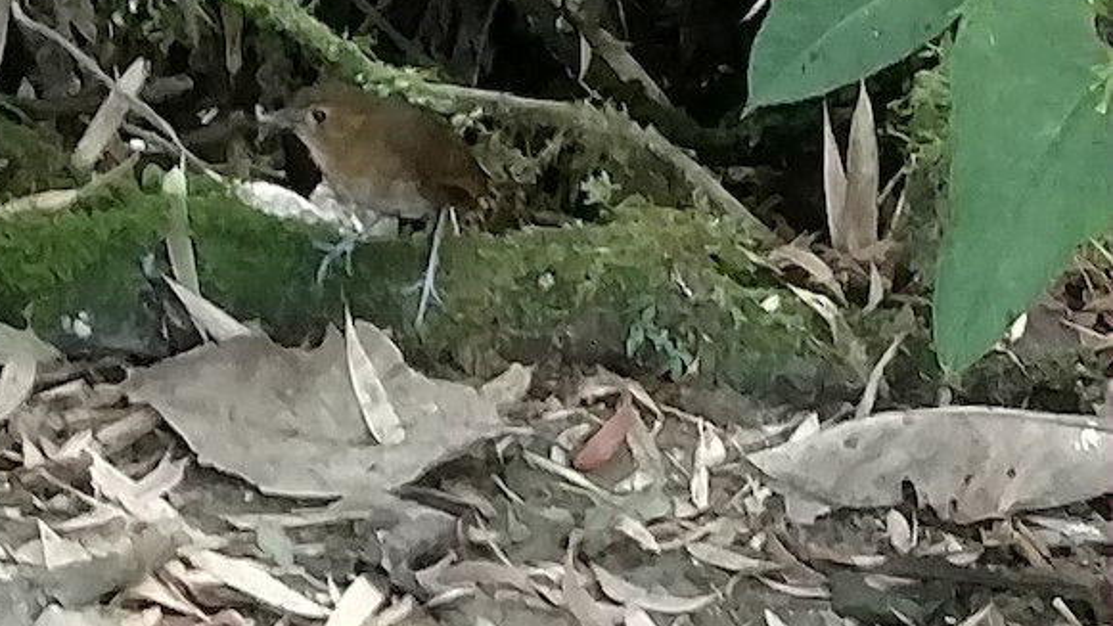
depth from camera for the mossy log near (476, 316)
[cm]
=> 208.2 centimeters
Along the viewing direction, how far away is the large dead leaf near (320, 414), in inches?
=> 78.4 inches
